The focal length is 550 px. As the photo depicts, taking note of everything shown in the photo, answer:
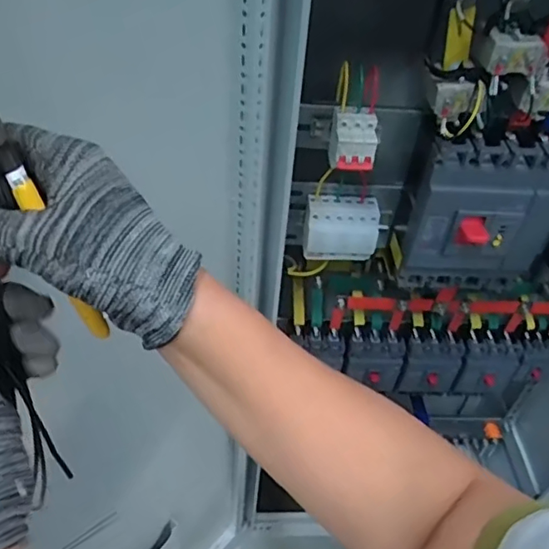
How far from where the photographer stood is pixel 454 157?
2.396 feet

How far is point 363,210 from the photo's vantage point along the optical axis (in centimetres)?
85.1

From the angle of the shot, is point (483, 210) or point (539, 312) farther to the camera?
point (539, 312)

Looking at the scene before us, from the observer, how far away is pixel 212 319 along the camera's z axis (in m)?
0.281

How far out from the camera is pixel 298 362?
304mm

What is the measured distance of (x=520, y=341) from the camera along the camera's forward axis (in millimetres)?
1058

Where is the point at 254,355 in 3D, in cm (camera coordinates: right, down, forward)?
(-1.1, 4.3, 29.2)

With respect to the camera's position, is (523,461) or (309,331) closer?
(309,331)

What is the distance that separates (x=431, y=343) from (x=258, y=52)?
0.742 m

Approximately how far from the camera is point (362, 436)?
0.308 m

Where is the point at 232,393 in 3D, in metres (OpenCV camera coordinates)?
(-0.022, 0.064, 0.295)

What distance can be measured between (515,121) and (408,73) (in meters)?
0.206

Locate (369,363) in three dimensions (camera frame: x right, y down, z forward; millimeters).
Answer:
(178, 167, 1031)

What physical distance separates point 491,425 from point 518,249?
64.8 cm

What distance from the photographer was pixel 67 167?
27.0 centimetres

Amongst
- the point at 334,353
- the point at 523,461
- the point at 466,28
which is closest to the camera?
the point at 466,28

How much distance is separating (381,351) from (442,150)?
439 mm

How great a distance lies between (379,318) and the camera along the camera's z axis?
3.430 feet

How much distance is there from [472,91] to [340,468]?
53.6 centimetres

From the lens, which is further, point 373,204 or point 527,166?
point 373,204

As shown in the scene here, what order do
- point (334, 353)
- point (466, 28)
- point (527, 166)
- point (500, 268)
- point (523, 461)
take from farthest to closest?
1. point (523, 461)
2. point (334, 353)
3. point (500, 268)
4. point (527, 166)
5. point (466, 28)

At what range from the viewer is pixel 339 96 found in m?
0.768

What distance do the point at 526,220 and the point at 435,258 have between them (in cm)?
13.6
